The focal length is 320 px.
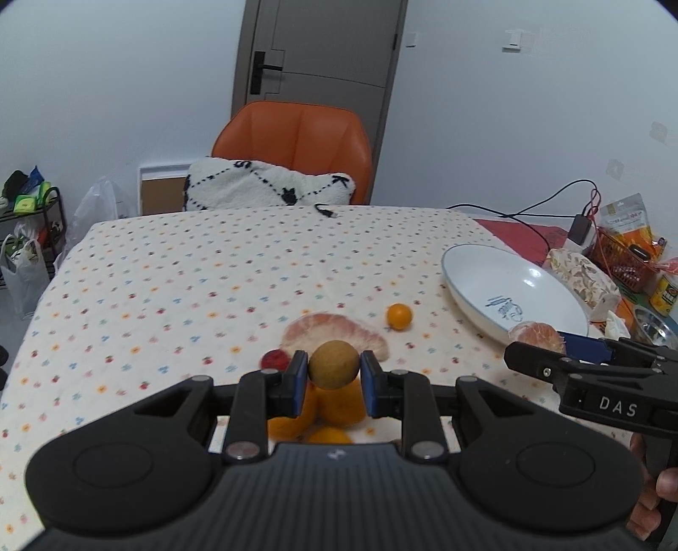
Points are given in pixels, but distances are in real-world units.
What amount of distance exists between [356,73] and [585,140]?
1274 millimetres

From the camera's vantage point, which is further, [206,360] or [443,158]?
[443,158]

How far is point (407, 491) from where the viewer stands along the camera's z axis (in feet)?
0.155

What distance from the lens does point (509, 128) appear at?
3.146 feet

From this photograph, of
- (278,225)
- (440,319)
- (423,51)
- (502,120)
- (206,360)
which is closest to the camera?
(206,360)

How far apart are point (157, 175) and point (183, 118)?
32.6cm

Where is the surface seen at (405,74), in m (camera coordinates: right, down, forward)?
(0.390, -1.174, 1.461)

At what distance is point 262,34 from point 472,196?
1295mm

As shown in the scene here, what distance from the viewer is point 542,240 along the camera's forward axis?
628 mm

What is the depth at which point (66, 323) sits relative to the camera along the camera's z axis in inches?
8.87

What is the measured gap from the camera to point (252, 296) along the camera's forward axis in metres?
0.314

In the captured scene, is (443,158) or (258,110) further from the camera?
(443,158)

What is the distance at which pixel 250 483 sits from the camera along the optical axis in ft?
0.159

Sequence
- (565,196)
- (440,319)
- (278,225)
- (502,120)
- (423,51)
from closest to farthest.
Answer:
1. (440,319)
2. (278,225)
3. (565,196)
4. (502,120)
5. (423,51)

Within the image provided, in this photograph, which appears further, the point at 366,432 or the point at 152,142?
the point at 152,142

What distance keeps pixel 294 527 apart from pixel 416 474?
26 mm

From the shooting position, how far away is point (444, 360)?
10.91 inches

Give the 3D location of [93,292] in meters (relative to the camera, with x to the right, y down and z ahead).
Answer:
(-0.264, 0.010, 0.270)

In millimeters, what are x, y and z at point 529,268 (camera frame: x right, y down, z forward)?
(281, -22, 398)

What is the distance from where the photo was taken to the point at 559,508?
34mm

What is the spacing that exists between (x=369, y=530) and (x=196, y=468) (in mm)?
35

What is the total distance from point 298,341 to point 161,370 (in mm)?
116

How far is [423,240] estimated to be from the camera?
485 mm
